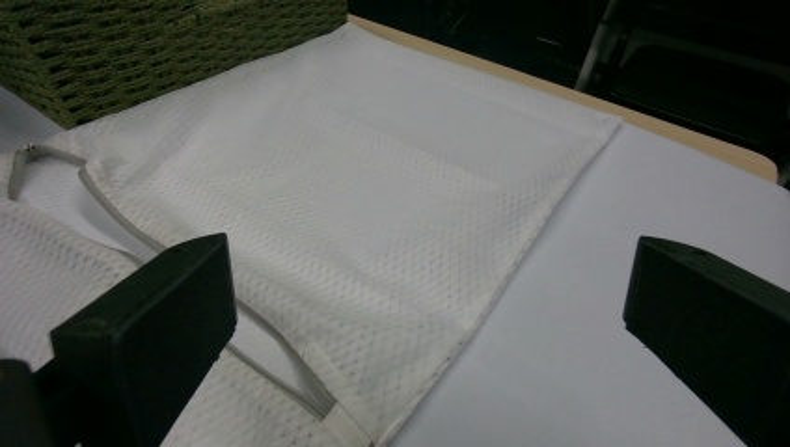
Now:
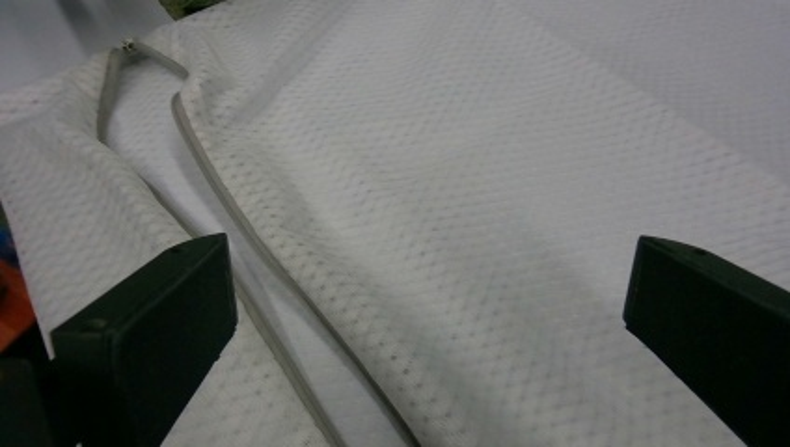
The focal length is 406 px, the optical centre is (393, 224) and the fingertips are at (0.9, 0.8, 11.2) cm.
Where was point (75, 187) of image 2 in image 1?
[3, 233]
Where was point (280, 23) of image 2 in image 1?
[155, 124]
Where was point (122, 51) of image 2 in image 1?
[25, 152]
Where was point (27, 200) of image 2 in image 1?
out of view
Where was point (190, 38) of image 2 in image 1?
[85, 137]
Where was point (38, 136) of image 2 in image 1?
out of view
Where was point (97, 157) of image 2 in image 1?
[21, 211]
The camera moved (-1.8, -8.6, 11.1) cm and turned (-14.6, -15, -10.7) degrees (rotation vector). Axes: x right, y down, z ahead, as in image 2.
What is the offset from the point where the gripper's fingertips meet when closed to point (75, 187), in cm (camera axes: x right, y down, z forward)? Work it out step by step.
Match in image 1: (3, 233)
Lens distortion: small
Without the rotation = (3, 233) rotated by (14.6, 15, 10.7) degrees = (170, 81)
Parallax in y = 81 - 187 = -106 px
Pixels from centre = 81 - 224 = -143 px
Depth = (focal length * move down - pixels from centre * move ahead) / parallax = (406 * (-8.6) - (-143) * 11.1) / (-106) = (-3491.6 - (-1587.3)) / (-106) = -1904.3 / (-106) = 18.0 cm
Right of the camera ≈ -14.3 cm
Down from the camera ≈ -1.7 cm
Offset = (right, down, depth) - fingertips = (-14.3, -1.7, 18.0) - (0.9, 0.8, 11.2) = (-15.2, -2.5, 6.8) cm
Would closing now pinch that exact spot? no
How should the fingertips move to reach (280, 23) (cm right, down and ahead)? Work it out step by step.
Match in image 1: (155, 124)
Lens distortion: small
Without the rotation = (155, 124) rotated by (14.6, 15, 10.7) degrees = (295, -12)
Parallax in y = -12 - 23 = -35 px
Pixels from centre = -12 - 224 = -236 px
Depth = (focal length * move down - pixels from centre * move ahead) / parallax = (406 * (-8.6) - (-236) * 11.1) / (-35) = (-3491.6 - (-2619.6)) / (-35) = -872 / (-35) = 24.9 cm
Right of the camera ≈ -7.0 cm
Down from the camera ≈ -12.5 cm
Offset = (right, down, depth) - fingertips = (-7.0, -12.5, 24.9) - (0.9, 0.8, 11.2) = (-7.9, -13.3, 13.7) cm
Would closing now pinch that exact spot? no
